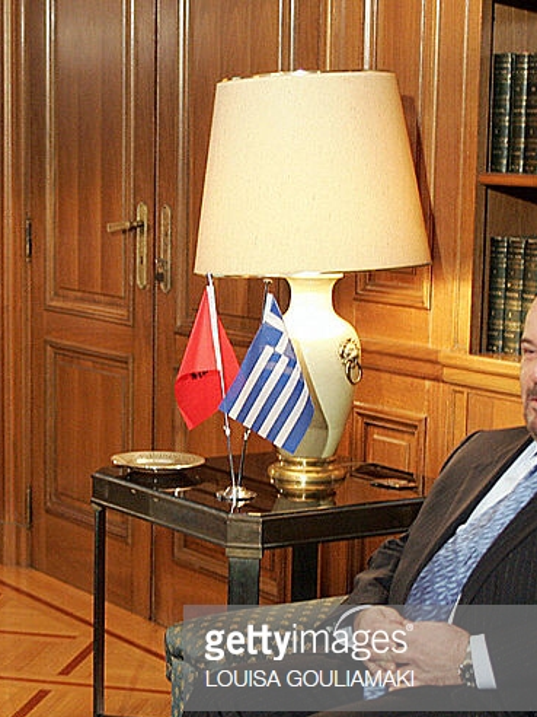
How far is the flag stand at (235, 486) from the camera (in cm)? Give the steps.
Edge pixels: (226, 415), (234, 509)
Actual size ≈ 18.6 cm
Size in pixels = √((234 − 226)² + (509 − 415)²) = 94 px
Focal length ≈ 1680 px
Distance from the camera = focal length × actual size ÷ size in pixels = 1680 × 18.6 ÷ 94 = 332.4 cm
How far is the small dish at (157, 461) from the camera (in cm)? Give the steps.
Edge pixels: (111, 461), (205, 461)
Actual size ≈ 19.9 cm
Size in pixels = 205 − 111 = 94 px
Distance from the camera = focal length × actual size ÷ size in pixels = 1680 × 19.9 ÷ 94 = 355.7 cm
